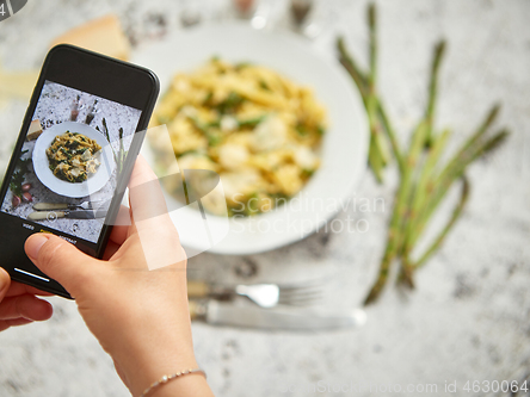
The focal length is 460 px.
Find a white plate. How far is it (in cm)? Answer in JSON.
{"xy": [332, 149], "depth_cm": 49.7}
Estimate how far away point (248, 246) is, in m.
0.448
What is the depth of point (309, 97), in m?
0.508
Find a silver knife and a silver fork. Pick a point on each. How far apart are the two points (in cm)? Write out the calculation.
Silver knife: at (271, 317), depth ≈ 47.1 cm
Silver fork: at (262, 293), depth ≈ 47.8 cm
Difference across the image ≈ 2.5 cm
Depth difference = 47.8 − 47.1 = 0.7 cm
Total distance = √(difference across the image² + depth difference²) = √(2.5² + 0.7²) = 2.6 cm
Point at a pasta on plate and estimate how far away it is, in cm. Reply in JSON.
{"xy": [241, 134], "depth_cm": 51.8}
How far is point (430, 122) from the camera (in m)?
0.532
